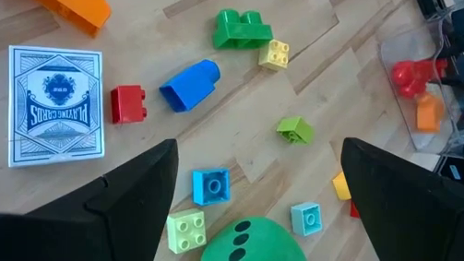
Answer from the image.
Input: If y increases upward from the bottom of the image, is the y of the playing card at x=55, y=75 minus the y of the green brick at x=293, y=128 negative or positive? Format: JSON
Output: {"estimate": "positive"}
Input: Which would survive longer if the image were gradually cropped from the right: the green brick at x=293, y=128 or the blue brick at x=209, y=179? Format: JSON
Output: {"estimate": "the blue brick"}
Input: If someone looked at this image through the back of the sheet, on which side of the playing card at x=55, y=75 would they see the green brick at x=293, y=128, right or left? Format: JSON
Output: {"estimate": "left"}
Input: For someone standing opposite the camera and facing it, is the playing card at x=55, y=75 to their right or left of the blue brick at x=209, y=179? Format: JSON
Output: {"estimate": "right"}
